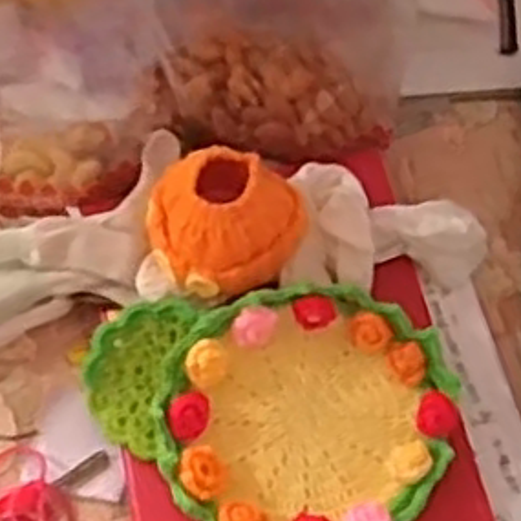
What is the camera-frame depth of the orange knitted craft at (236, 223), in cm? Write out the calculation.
Edge pixels: (144, 222), (307, 222)
True span across the line of sight ≈ 8.3 cm
Apparent span = 307 − 144 = 163 px
Focal length ≈ 1120 px
Distance = focal length × true span ÷ apparent span = 1120 × 8.3 ÷ 163 = 57.0 cm
